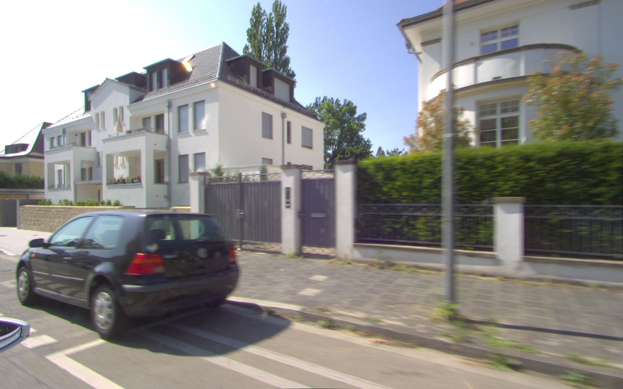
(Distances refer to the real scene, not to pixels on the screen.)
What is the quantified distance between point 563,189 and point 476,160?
1435 millimetres

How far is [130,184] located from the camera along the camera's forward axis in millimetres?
20063

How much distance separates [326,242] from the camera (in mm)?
7757

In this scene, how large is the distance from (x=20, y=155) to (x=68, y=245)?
48.7m

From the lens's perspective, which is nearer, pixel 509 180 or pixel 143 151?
pixel 509 180

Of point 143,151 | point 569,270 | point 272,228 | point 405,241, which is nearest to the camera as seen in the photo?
point 569,270

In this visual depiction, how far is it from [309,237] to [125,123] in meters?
21.2

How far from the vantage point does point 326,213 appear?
7761 millimetres

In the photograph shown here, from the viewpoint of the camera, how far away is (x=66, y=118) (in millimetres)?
30743

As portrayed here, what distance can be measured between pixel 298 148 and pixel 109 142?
511 inches

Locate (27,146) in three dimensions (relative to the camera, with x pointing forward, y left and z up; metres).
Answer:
(41.73, 37.29, 6.78)

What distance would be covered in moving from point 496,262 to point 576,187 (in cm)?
173

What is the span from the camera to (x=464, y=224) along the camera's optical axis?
6.23m

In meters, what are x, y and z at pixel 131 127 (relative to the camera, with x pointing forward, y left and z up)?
(22.80, 12.93, 4.99)

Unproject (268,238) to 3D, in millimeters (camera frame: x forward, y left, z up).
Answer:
(8728, 1202, -1007)

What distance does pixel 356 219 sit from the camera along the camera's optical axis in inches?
289

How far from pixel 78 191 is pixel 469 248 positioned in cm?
2760

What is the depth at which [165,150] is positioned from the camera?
66.3 ft

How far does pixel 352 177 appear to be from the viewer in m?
7.26

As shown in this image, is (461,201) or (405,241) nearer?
(461,201)

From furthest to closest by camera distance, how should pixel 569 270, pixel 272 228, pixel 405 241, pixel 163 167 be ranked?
pixel 163 167, pixel 272 228, pixel 405 241, pixel 569 270

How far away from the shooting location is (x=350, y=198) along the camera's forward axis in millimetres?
7266

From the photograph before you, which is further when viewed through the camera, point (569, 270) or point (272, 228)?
point (272, 228)
